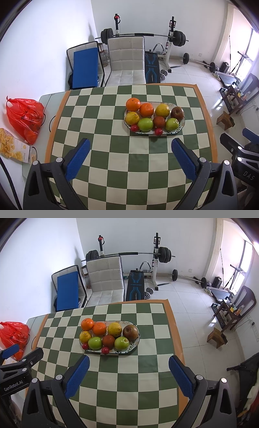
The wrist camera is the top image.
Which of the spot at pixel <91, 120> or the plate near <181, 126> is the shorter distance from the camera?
The plate near <181, 126> is closer to the camera.
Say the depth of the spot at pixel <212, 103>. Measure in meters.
I'd estimate 1.295 m.
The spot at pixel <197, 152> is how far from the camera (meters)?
Approximately 0.330 m.
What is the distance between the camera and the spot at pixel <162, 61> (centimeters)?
Somewhere near 194.3 cm.
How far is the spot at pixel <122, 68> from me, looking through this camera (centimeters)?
Approximately 107.2 cm.
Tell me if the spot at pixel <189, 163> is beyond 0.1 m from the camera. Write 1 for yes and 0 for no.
0
